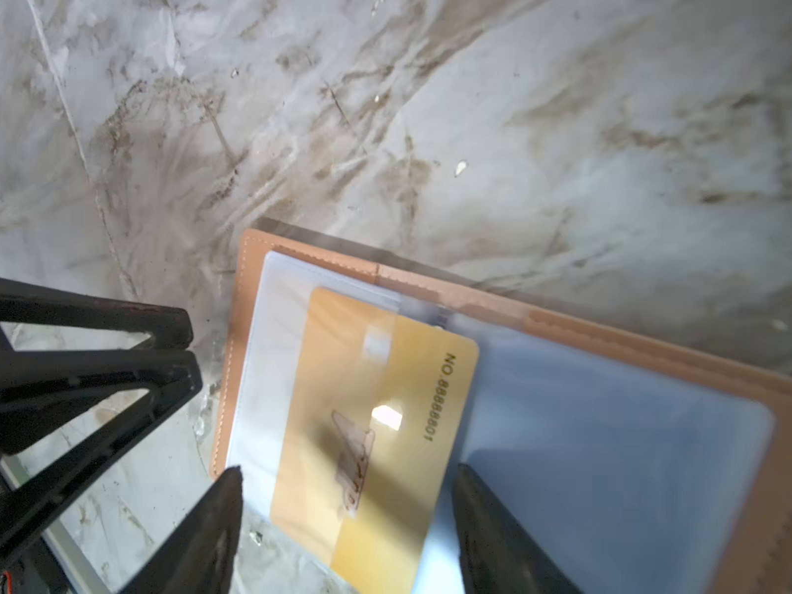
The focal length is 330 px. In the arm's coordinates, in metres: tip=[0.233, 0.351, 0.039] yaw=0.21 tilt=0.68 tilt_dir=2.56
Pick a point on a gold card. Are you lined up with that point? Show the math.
Gold card: pixel (373, 391)
Spot straight below the gripper: (365, 469)
Gap right in the picture ≈ 0.003 m
Gap up in the picture ≈ 0.024 m
Picture right, in the arm's axes = (cos(yaw), sin(yaw)) = (cos(0.21), sin(0.21)) = (0.978, 0.208)
Picture up, in the arm's axes = (-sin(yaw), cos(yaw)) = (-0.208, 0.978)
Move = gap right · picture right + gap up · picture up = 0.003 · (0.978, 0.208) + 0.024 · (-0.208, 0.978) = (-0.002, 0.024) m
New position = tip + move = (0.233, 0.351) + (-0.002, 0.024) = (0.231, 0.375) m
Distance to move = √((-0.002)² + 0.024²) = 0.024 m
Lined up (within 0.02 m)? 0.024 ≥ 0.02, so no
